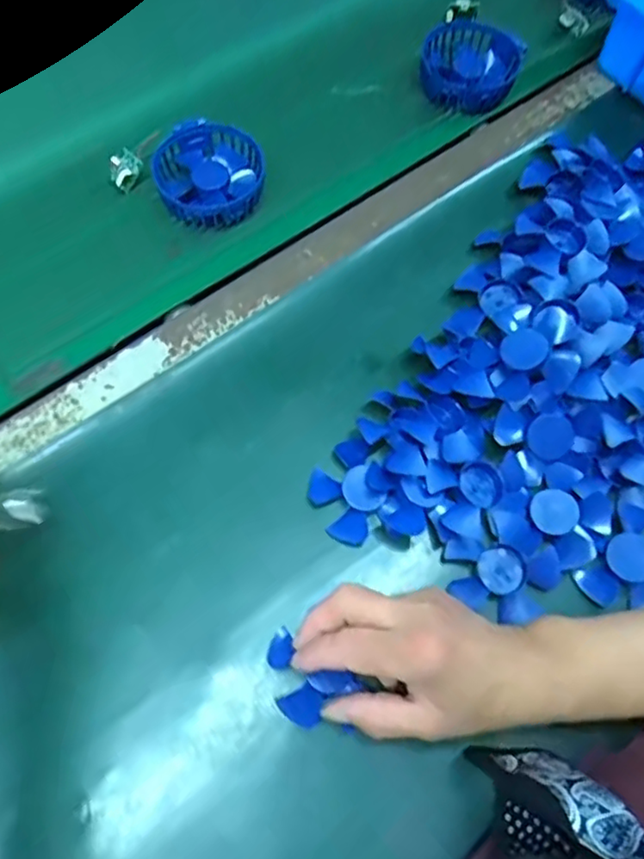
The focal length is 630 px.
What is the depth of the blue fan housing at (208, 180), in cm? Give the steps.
Edges: (151, 173), (265, 173)
Real size ≈ 9.7 cm
Size in the image = 265 - 151 = 114 px
Distance = focal length * real size / size in the image = 630 * 9.7 / 114 = 53.6 cm
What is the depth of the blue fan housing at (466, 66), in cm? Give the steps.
Edges: (419, 60), (523, 60)
Real size ≈ 9.9 cm
Size in the image = 523 - 419 = 104 px
Distance = focal length * real size / size in the image = 630 * 9.9 / 104 = 60.0 cm
